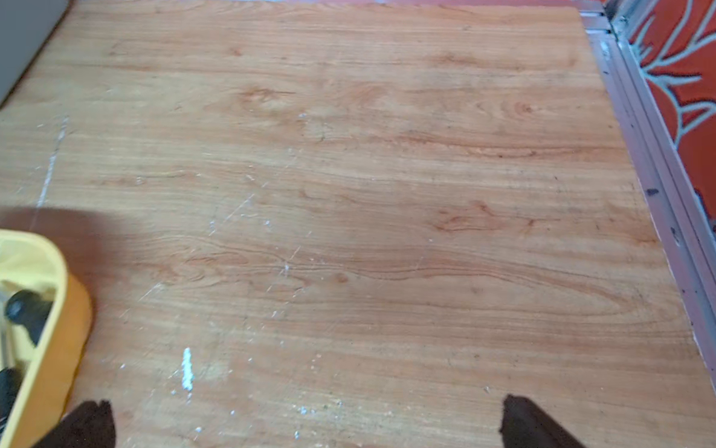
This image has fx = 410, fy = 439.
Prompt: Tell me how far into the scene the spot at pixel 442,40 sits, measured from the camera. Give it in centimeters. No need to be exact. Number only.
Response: 47

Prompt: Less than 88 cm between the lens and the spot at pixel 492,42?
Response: Yes.

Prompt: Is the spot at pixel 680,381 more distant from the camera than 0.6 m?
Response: No.

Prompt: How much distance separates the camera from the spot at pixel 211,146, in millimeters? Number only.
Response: 388

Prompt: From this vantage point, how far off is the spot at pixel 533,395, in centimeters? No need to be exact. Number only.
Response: 31

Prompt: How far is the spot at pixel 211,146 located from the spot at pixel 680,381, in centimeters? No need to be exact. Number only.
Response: 42

